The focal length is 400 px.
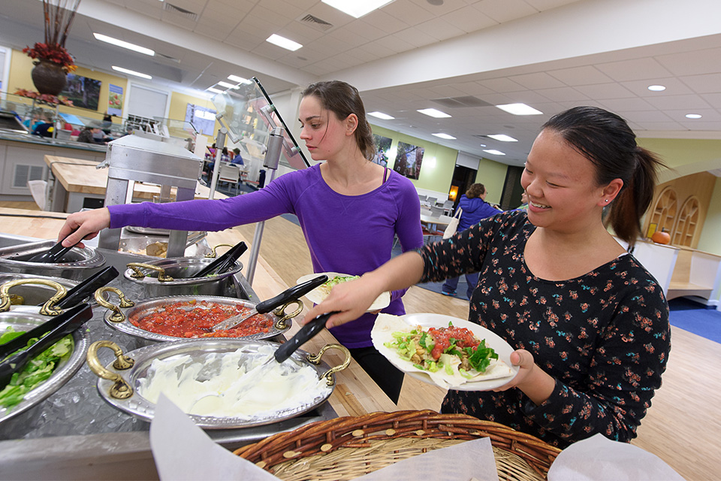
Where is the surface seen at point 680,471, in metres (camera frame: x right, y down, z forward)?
(2.00, 1.44, 2.47)

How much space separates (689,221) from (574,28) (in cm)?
946

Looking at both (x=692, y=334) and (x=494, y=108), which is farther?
(x=494, y=108)

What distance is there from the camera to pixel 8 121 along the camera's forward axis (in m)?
5.76

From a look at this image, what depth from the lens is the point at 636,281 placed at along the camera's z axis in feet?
2.73

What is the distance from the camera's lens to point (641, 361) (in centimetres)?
78

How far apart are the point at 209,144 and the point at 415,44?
12.6 m

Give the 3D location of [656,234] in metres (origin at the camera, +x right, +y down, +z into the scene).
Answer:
(6.27, -0.14, 8.38)

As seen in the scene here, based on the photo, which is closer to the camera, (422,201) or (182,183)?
(182,183)

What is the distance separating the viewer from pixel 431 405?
2721 mm

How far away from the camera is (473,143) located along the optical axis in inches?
526

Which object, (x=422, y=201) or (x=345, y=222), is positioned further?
(x=422, y=201)

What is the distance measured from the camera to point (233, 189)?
1337 cm

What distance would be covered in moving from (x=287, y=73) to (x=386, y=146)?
18.5 feet

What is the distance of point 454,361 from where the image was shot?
85 centimetres

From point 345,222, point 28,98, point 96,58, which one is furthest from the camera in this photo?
point 96,58

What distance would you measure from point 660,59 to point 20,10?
11674 millimetres

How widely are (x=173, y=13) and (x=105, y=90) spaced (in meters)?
11.1

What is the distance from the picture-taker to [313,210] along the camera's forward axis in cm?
146

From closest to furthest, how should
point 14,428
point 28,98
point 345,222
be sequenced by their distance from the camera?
point 14,428
point 345,222
point 28,98

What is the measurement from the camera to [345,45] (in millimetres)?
7258

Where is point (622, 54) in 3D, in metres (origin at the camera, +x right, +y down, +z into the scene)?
(2.71, -1.92, 4.10)

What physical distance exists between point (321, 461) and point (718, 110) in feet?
23.4
